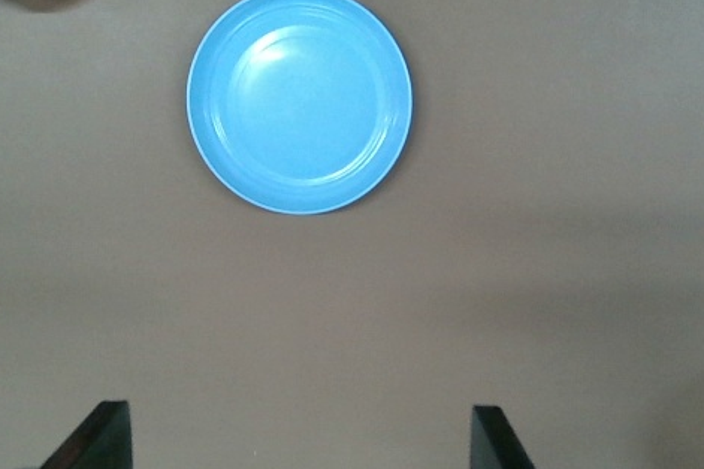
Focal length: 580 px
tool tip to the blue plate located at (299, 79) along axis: 14.9in
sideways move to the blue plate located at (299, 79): 1.0in to the left
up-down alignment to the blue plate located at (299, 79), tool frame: 5.2in up
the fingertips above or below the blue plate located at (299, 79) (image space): below
